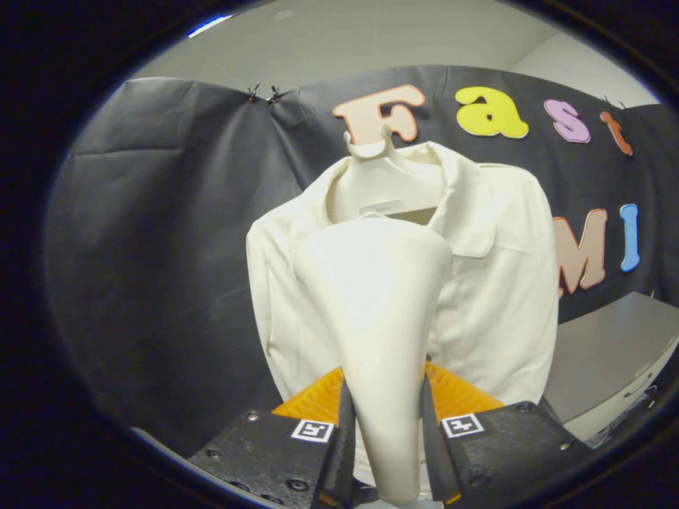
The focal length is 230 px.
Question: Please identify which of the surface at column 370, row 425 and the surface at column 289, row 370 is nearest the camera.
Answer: surface at column 370, row 425

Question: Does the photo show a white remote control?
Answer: no

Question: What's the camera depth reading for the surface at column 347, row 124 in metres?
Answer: 0.593

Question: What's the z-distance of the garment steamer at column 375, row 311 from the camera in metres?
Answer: 0.099

